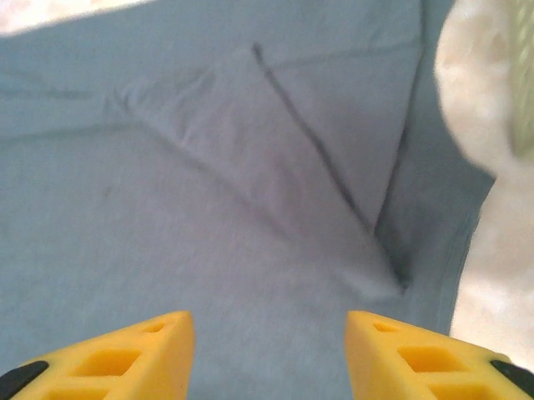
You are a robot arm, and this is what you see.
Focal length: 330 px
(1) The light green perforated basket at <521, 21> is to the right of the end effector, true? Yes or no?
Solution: yes
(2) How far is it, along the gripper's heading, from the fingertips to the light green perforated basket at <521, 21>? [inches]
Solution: 6.2 inches
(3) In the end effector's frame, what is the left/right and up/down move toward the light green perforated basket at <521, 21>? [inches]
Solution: right by 6.1 inches, then up by 3.4 inches
